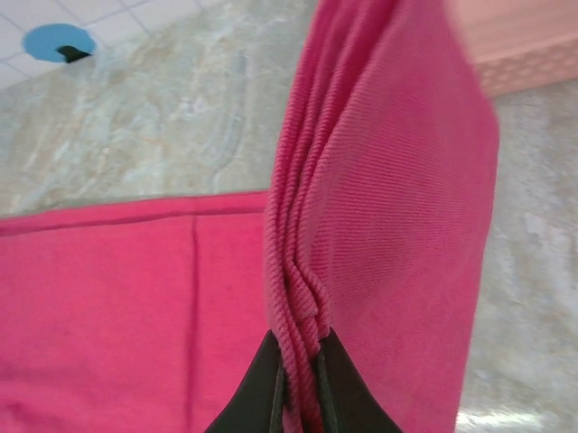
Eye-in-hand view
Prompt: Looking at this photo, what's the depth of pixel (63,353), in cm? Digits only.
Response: 37.9

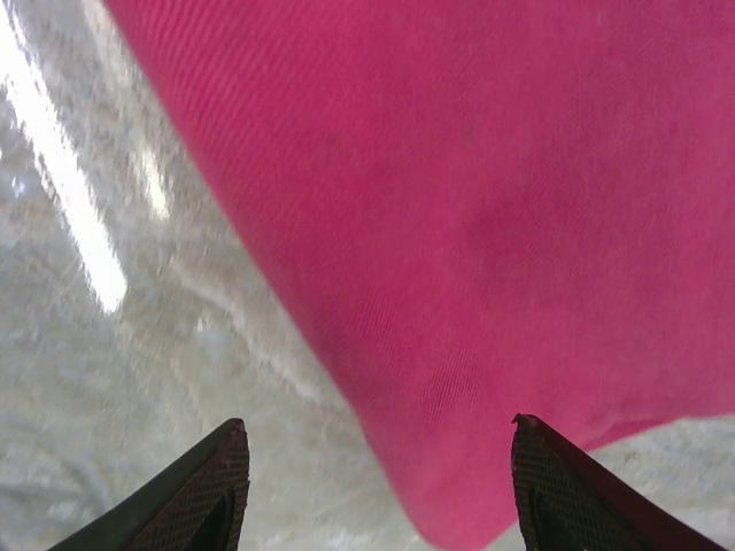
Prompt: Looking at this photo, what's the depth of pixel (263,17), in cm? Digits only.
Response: 9.8

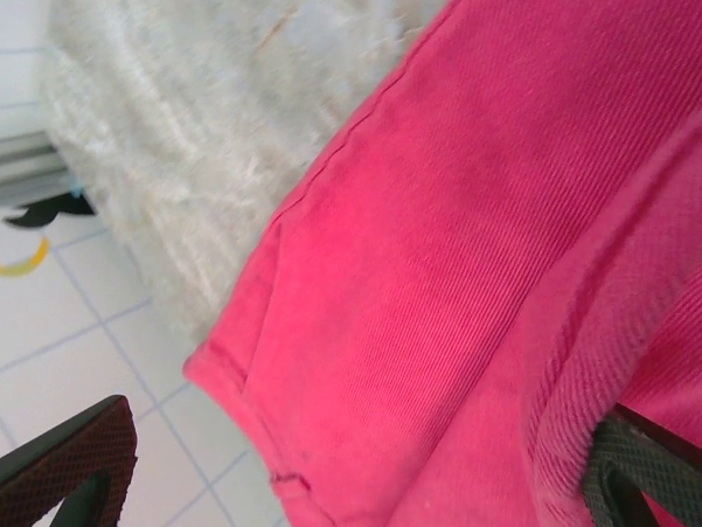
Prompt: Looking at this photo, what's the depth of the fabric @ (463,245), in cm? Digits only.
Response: 15.6

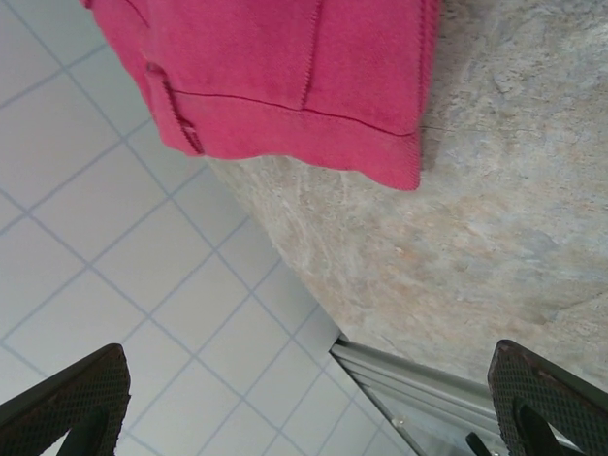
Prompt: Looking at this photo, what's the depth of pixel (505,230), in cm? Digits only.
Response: 17.1

